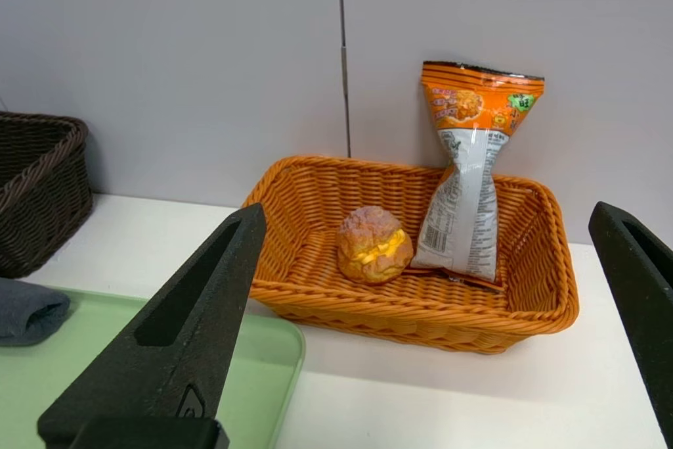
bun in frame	yes
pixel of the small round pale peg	no small round pale peg visible
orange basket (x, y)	x=536, y=317
